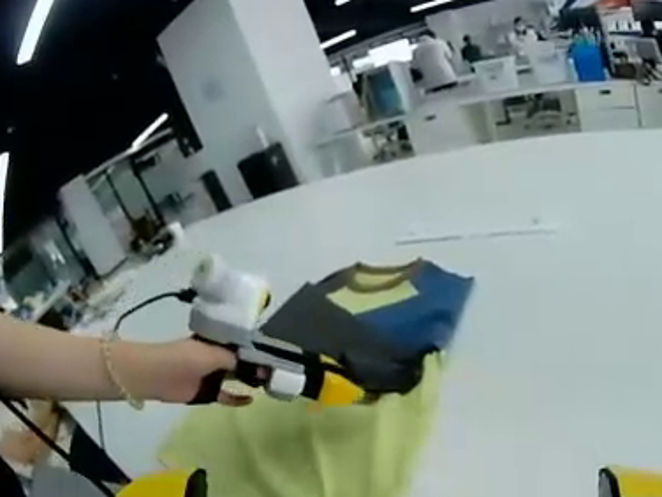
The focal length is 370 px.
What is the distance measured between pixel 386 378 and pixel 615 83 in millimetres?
2297

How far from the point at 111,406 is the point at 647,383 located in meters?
0.886

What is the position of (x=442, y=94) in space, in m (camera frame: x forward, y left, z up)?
(2.797, -0.850, 1.297)

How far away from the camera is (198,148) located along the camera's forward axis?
3610mm

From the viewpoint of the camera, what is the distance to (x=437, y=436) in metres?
0.299

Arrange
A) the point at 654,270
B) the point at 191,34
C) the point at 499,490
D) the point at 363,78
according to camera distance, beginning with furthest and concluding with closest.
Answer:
1. the point at 191,34
2. the point at 363,78
3. the point at 654,270
4. the point at 499,490

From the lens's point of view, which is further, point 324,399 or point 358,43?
point 358,43

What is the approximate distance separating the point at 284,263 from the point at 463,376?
561mm

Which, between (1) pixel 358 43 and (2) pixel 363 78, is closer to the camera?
(2) pixel 363 78

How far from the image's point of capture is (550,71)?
6.251 ft

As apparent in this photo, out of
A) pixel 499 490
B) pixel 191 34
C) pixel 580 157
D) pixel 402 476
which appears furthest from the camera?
pixel 191 34

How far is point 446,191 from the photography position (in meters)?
0.837

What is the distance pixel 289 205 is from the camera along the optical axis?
1329 mm

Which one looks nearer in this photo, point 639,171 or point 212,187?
point 639,171

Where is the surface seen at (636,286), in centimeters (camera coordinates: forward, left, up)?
(33.0, -35.5, -3.1)

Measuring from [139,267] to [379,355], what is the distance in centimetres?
169.2

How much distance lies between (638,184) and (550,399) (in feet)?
1.725

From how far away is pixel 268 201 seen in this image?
1.549 meters

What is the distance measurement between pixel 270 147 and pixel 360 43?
13.303 feet

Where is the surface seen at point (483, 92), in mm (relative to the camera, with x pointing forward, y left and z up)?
(2271, -981, 1116)

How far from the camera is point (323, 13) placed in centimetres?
502.2

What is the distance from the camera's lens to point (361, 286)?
59.8cm

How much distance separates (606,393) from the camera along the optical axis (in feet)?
0.802
